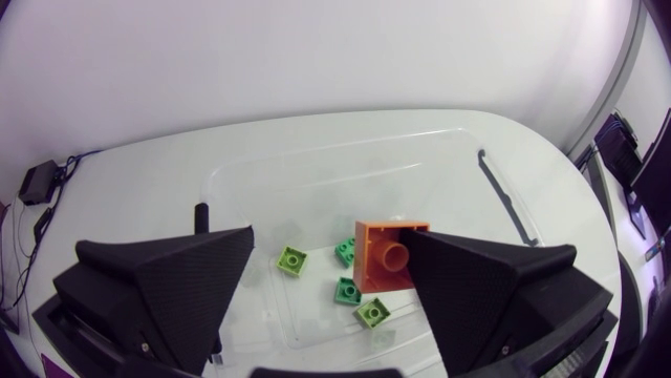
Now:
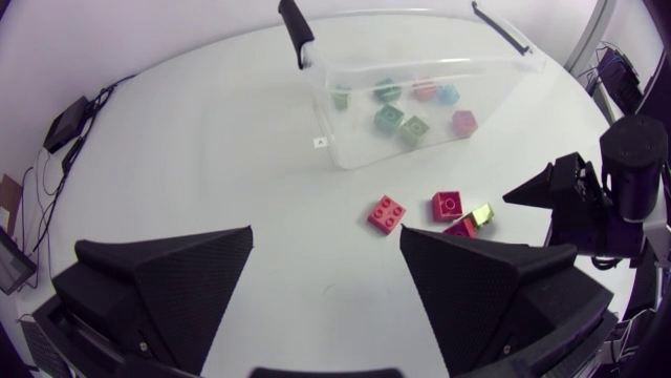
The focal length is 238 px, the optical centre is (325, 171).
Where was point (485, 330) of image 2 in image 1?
on the gripper
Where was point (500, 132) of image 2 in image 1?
hidden
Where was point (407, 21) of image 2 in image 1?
[393, 121]
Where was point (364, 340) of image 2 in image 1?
out of view
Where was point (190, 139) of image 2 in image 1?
hidden
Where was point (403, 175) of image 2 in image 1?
[351, 356]
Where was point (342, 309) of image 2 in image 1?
out of view
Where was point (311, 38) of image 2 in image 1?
[217, 346]
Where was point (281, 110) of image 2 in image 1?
hidden
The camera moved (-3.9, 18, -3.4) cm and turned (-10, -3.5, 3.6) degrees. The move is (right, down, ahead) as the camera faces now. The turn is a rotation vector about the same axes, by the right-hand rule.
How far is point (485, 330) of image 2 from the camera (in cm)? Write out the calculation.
In image 1: it moves with the camera, so can't triangulate
Estimated depth ≈ 4.0 cm
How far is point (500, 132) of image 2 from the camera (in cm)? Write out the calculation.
In image 1: hidden, so can't triangulate
Estimated depth ≈ 32.6 cm
